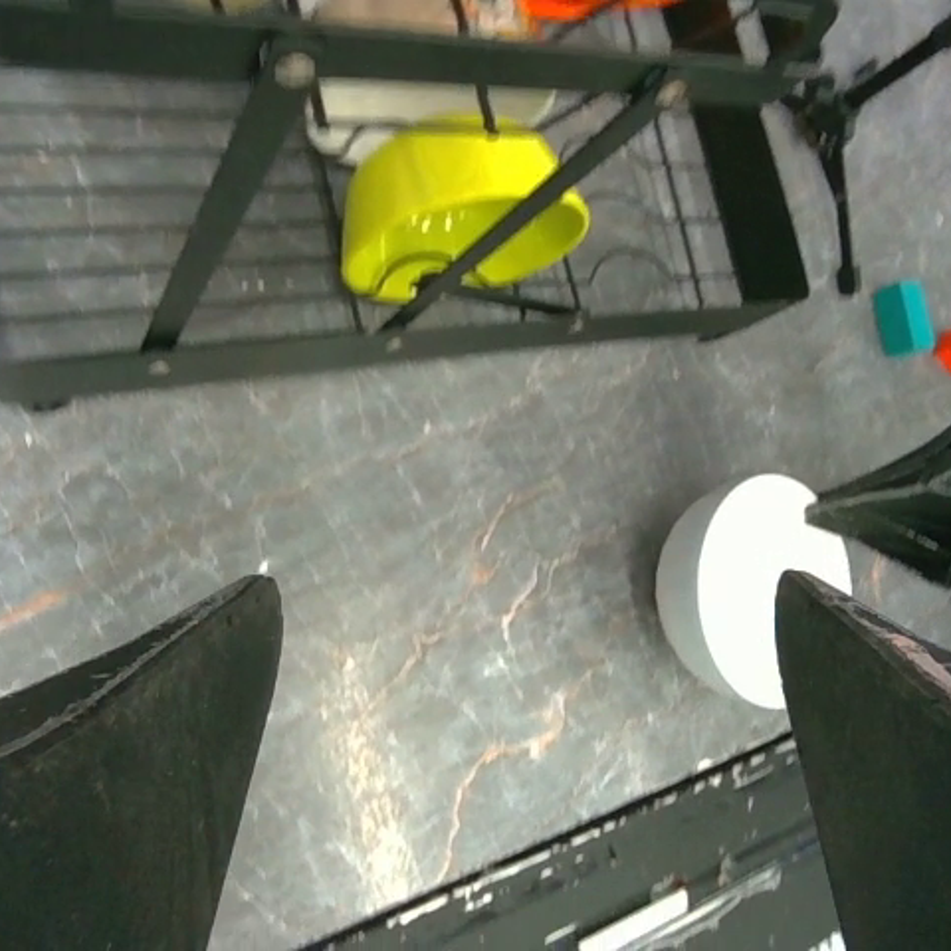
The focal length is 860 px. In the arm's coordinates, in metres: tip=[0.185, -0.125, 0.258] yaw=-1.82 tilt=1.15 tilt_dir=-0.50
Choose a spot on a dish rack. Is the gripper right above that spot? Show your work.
Dish rack: pixel (139, 189)
Where the gripper would land: (239, 631)
Error right in the picture: about -0.055 m
Error up in the picture: about 0.193 m
Picture right, in the arm's axes = (cos(yaw), sin(yaw)) = (cos(-1.82), sin(-1.82)) = (-0.247, -0.969)
Picture up, in the arm's axes = (-sin(yaw), cos(yaw)) = (0.969, -0.247)
Move = error right * picture right + error up * picture up = -0.055 * (-0.247, -0.969) + 0.193 * (0.969, -0.247) = (0.201, 0.006) m
Target = tip + move = (0.185, -0.125) + (0.201, 0.006) = (0.386, -0.119) m
Length of the move = sqrt(0.201^2 + 0.006^2) = 0.201 m
Lined up (within 0.02 m)? 0.201 >= 0.02, so no
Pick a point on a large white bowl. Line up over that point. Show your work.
Large white bowl: pixel (745, 539)
Where the gripper would land: (239, 631)
Error right in the picture: about 0.243 m
Error up in the picture: about 0.046 m
Picture right, in the arm's axes = (cos(yaw), sin(yaw)) = (cos(-1.82), sin(-1.82)) = (-0.247, -0.969)
Picture up, in the arm's axes = (-sin(yaw), cos(yaw)) = (0.969, -0.247)
Move = error right * picture right + error up * picture up = 0.243 * (-0.247, -0.969) + 0.046 * (0.969, -0.247) = (-0.015, -0.247) m
Target = tip + move = (0.185, -0.125) + (-0.015, -0.247) = (0.170, -0.372) m
Length of the move = sqrt((-0.015)^2 + (-0.247)^2) = 0.247 m
Lined up already (within 0.02 m)? 0.247 >= 0.02, so no
